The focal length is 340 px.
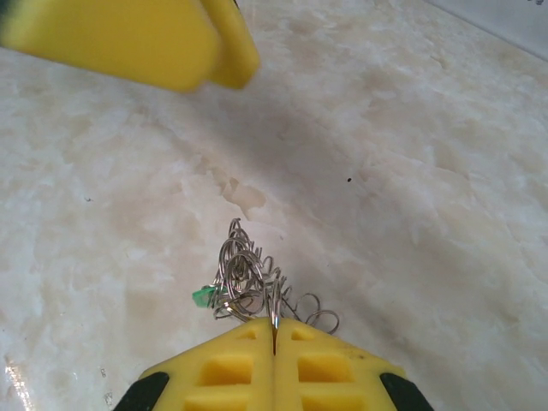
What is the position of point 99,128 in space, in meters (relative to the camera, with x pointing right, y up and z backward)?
(-0.167, 0.077, -0.319)

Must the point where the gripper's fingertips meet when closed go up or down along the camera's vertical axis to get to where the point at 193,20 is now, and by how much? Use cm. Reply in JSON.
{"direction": "up", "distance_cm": 7.5}

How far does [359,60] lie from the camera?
0.402 meters

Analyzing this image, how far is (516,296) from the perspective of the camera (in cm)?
24.9

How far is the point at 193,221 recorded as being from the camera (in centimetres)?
27.0

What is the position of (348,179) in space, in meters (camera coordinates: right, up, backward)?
(0.066, 0.027, -0.302)

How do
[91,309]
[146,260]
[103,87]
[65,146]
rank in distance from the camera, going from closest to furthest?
[91,309] → [146,260] → [65,146] → [103,87]

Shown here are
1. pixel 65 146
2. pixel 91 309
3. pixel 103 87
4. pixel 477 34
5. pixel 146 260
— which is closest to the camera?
pixel 91 309

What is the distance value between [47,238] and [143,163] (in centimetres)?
9.6

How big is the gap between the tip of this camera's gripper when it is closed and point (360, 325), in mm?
157

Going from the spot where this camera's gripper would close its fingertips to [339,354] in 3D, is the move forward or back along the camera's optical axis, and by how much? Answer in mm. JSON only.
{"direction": "back", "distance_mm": 23}

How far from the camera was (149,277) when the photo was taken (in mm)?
242

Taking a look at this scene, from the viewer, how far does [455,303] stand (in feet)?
0.799

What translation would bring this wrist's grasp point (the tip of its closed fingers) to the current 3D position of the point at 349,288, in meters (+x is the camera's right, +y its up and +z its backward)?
(0.055, -0.023, -0.153)

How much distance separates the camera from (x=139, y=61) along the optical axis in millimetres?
70

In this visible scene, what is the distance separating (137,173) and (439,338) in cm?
27.0

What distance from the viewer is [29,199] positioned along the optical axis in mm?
272

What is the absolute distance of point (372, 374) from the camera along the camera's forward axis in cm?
6.3

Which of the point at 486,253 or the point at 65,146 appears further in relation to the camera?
the point at 65,146

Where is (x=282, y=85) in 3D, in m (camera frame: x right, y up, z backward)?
(0.009, 0.136, -0.369)

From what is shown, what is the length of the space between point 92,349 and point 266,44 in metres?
0.368

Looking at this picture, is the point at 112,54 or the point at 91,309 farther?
the point at 91,309

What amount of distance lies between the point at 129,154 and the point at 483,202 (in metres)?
0.319

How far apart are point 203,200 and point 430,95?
0.277m

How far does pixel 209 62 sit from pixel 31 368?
0.229 metres

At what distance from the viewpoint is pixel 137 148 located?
30.8 centimetres
